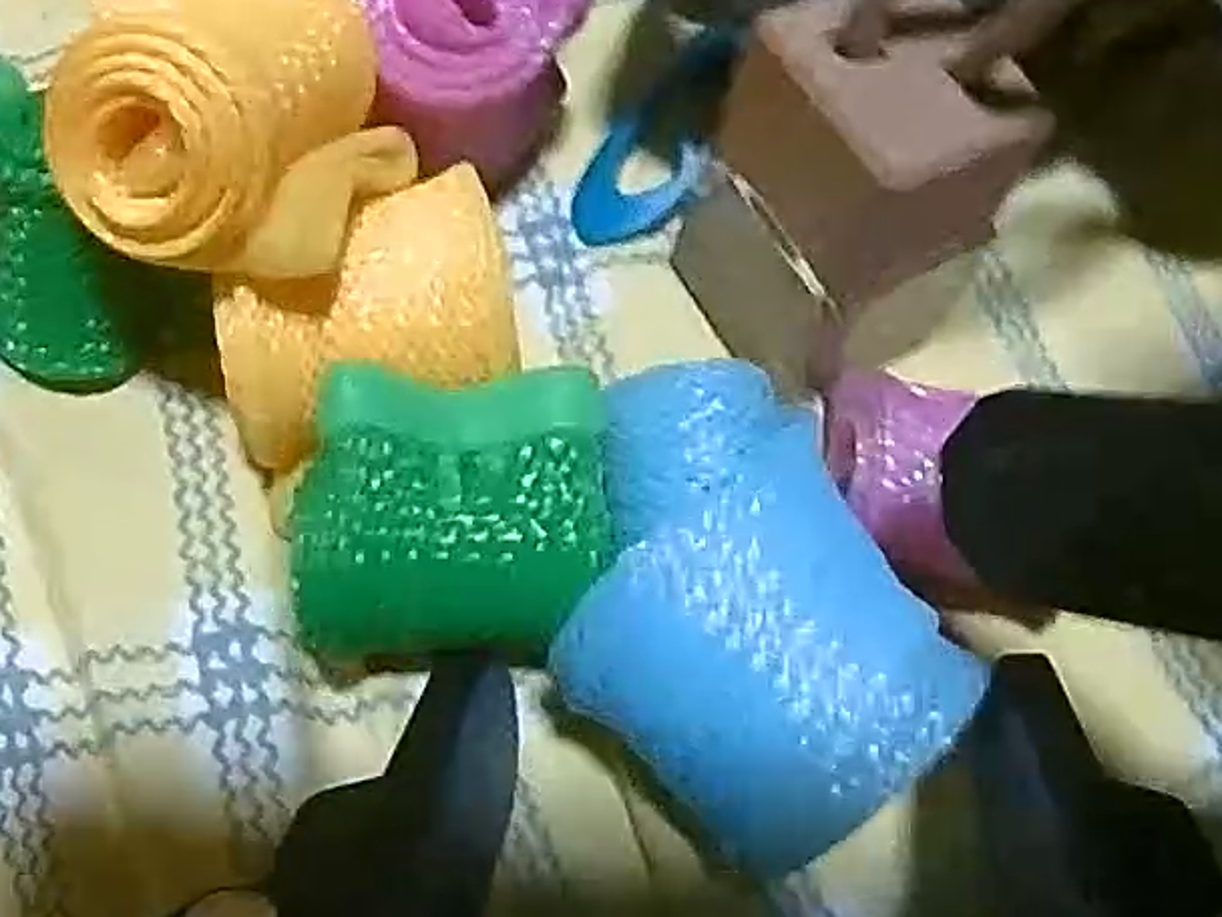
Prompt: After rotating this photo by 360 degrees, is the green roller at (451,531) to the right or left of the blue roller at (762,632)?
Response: left

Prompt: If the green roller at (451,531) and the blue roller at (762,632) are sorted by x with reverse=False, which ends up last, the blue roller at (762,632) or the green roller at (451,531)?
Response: the blue roller

